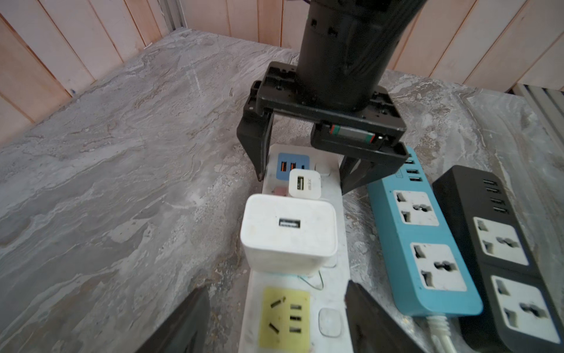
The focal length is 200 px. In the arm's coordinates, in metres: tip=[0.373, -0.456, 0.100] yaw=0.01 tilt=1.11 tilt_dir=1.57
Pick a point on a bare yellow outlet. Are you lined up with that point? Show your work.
Bare yellow outlet: pixel (283, 318)
Spot straight below the gripper: (276, 306)
Gap right in the image ≈ 0.005 m
Gap up in the image ≈ -0.006 m
Image right, in the arm's axes = (cos(yaw), sin(yaw)) = (cos(0.01), sin(0.01)) = (1.000, 0.010)
Image up, in the arm's axes = (-sin(yaw), cos(yaw)) = (-0.010, 1.000)
Move = gap right · image right + gap up · image up = 0.005 · (1.000, 0.010) + (-0.006) · (-0.010, 1.000) = (0.005, -0.006) m
Target = tip + move = (0.373, -0.456) + (0.005, -0.006) = (0.378, -0.462) m
Distance to move = √(0.005² + (-0.006)²) = 0.008 m
Lined up (within 0.02 m)? 0.008 < 0.02, so yes
